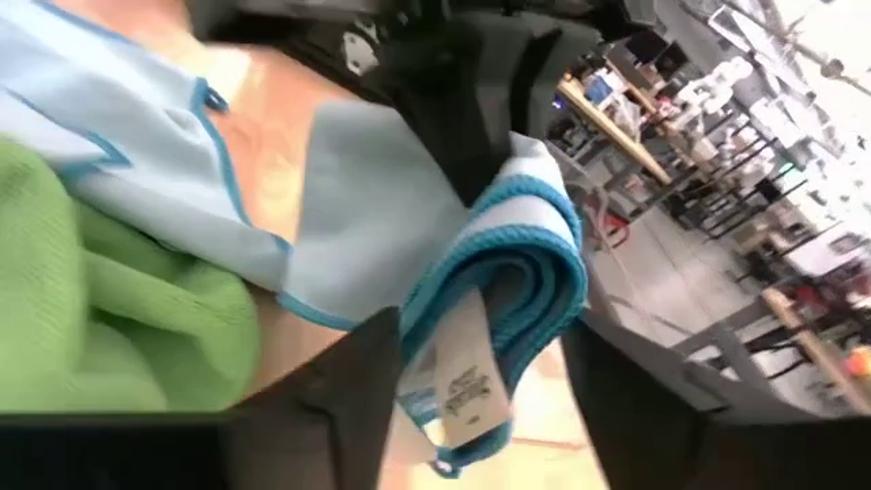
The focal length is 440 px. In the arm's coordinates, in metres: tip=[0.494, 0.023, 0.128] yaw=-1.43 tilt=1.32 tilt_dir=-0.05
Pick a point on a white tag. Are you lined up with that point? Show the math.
White tag: at (463, 388)
Going straight down, the gripper lands at: (480, 322)
Offset right in the image ≈ -0.001 m
Offset up in the image ≈ -0.015 m
Image right, in the arm's axes = (cos(yaw), sin(yaw)) = (cos(-1.43), sin(-1.43)) = (0.140, -0.990)
Image up, in the arm's axes = (-sin(yaw), cos(yaw)) = (0.990, 0.140)
Move = offset right × image right + offset up × image up = -0.001 × (0.140, -0.990) + (-0.015) × (0.990, 0.140) = (-0.015, -0.001) m
Goal = tip + move = (0.494, 0.023) + (-0.015, -0.001) = (0.479, 0.022) m
Distance to move = √((-0.015)² + (-0.001)²) = 0.015 m
Lined up (within 0.02 m)? 0.015 < 0.02, so yes
